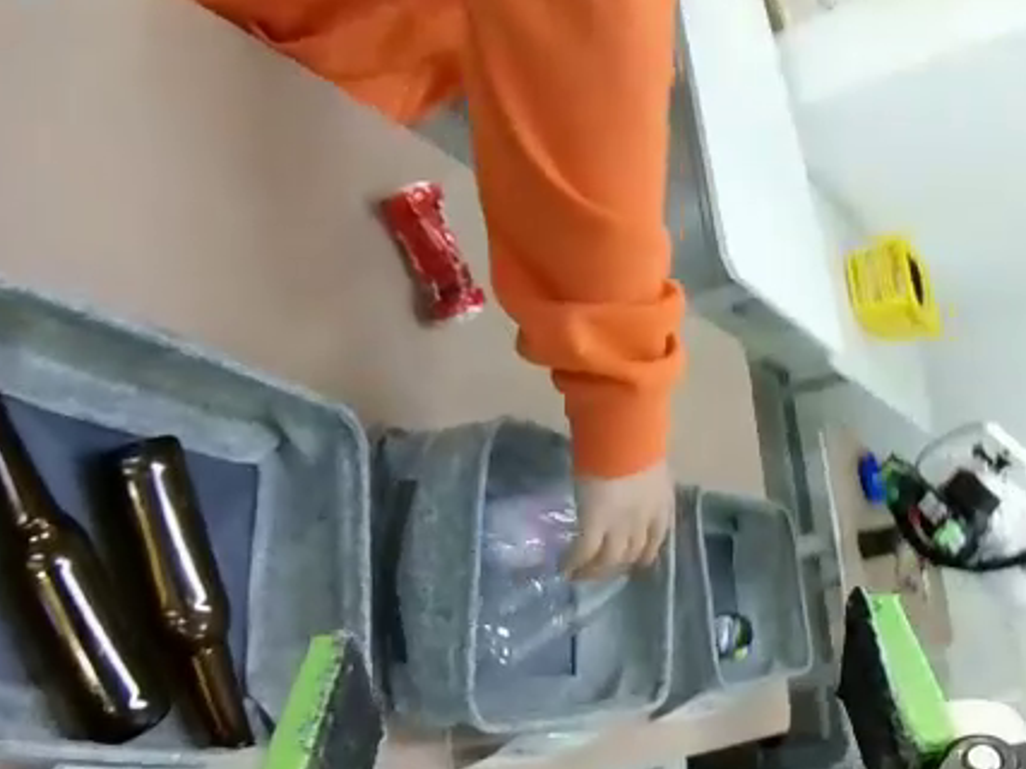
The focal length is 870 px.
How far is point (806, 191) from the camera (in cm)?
194.1
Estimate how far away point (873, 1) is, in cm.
201.1
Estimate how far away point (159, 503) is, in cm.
45.2
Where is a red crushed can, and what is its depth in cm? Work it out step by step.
Pixel: (433, 251)
Edges: (403, 189), (455, 318)
Span in pixels = sqrt((455 - 403)^2 + (318 - 189)^2) = 139 px
Real span: about 11.9 cm
Distance = focal length * real span / span in pixels = 870 * 11.9 / 139 = 74.5 cm
